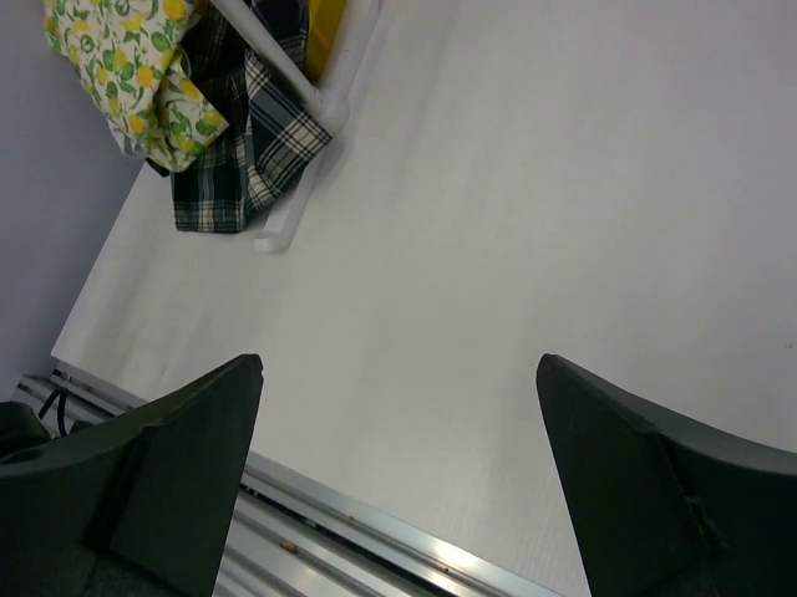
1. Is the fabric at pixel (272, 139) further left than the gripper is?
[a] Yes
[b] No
a
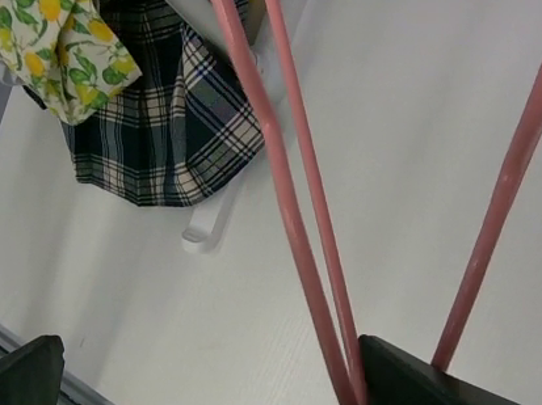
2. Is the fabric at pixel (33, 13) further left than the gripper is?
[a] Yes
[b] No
a
